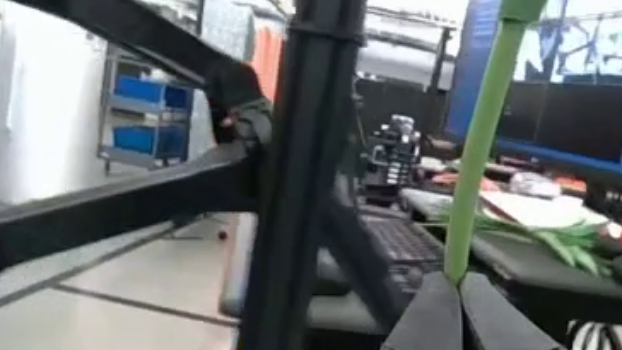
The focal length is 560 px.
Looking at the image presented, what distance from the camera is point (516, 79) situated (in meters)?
0.991

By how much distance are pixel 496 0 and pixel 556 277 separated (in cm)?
67.5

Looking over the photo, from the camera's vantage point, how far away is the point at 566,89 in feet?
2.807

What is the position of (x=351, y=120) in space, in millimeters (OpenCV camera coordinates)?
(25, -31, 323)

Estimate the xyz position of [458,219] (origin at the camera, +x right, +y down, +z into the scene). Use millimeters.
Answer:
(29, 9, 103)

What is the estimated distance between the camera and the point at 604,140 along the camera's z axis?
762mm

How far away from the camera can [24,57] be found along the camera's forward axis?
3.974 m

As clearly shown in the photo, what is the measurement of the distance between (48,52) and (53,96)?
290 mm

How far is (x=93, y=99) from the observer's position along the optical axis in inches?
166.64

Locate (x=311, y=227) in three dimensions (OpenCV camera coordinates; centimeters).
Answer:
(0.2, 3.1, 32.5)

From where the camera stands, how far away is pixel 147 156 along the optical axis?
5.168 m

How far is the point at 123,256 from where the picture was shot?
360.2 centimetres

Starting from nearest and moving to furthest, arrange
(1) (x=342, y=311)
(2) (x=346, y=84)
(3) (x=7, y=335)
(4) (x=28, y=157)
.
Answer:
(2) (x=346, y=84) < (1) (x=342, y=311) < (3) (x=7, y=335) < (4) (x=28, y=157)

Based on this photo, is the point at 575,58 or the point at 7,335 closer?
the point at 575,58

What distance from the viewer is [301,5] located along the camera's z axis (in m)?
0.319

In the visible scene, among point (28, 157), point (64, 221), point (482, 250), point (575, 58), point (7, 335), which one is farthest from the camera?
point (28, 157)

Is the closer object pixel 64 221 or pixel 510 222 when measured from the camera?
pixel 64 221

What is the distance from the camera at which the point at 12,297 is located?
2.824m

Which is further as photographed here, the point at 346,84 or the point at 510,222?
the point at 510,222

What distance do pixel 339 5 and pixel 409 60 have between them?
4683mm

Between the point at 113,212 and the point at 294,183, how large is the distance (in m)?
0.173

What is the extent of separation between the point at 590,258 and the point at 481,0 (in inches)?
26.88

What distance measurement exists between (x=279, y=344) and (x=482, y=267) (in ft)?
1.495
